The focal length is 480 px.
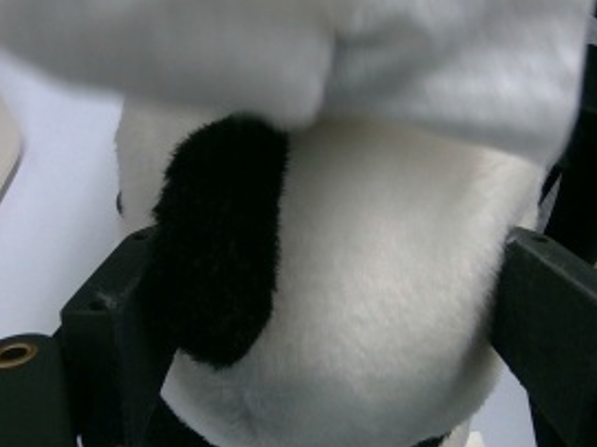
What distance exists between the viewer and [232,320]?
7.9 centimetres

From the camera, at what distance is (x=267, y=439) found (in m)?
0.10

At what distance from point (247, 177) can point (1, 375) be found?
0.05 metres

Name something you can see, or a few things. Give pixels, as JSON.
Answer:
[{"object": "wipe", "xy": [298, 36]}]

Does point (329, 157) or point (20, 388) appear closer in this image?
point (20, 388)

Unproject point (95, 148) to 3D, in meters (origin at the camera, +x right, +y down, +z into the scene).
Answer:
(-0.143, -0.053, 0.333)

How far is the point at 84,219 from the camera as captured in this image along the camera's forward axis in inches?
11.93

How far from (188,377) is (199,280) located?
21mm

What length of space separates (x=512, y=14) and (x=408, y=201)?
0.104 feet

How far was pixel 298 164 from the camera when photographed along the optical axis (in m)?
0.09

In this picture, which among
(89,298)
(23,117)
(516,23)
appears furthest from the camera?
(23,117)

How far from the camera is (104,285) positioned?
0.08 metres

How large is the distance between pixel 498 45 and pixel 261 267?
4.6 cm

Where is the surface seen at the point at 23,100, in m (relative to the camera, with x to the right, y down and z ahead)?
(-0.206, -0.092, 0.351)

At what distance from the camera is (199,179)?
0.09 metres

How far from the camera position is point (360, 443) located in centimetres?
9.5

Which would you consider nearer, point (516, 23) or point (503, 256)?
point (516, 23)

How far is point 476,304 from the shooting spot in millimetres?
83
